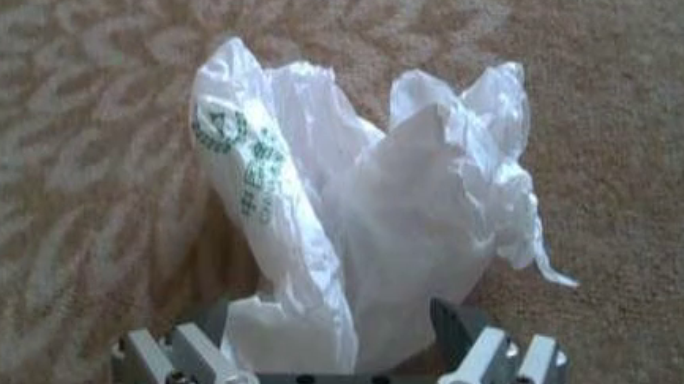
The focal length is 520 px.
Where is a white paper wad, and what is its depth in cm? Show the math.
Pixel: (367, 223)
Edge pixels: (230, 215), (526, 173)
Size in the image = √((526 - 230)² + (215 - 173)²) = 299 px
Actual size ≈ 16.2 cm
Distance = focal length × actual size / size in the image = 520 × 16.2 / 299 = 28.2 cm
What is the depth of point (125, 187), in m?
0.379
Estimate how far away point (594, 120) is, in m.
0.348
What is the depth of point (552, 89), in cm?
36.2
